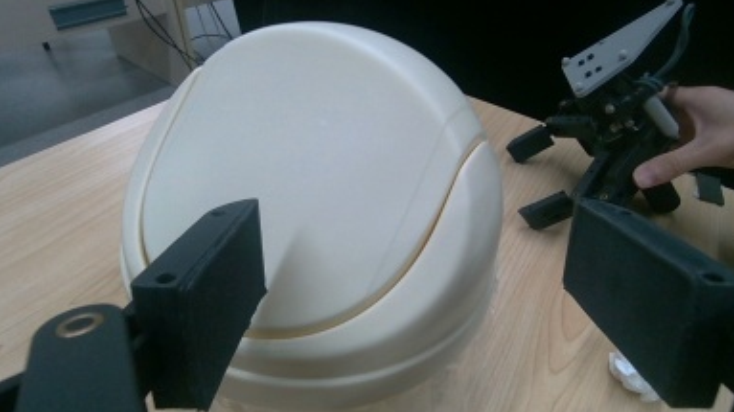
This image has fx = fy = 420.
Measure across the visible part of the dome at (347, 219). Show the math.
Physical size ≈ 11.7 cm
Edge pixels: (124, 197), (498, 234)
Size in the image = √((498 - 124)² + (234 - 197)²) = 376 px
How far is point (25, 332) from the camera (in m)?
0.251
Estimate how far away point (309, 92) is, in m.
0.121
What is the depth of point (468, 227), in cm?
11.0
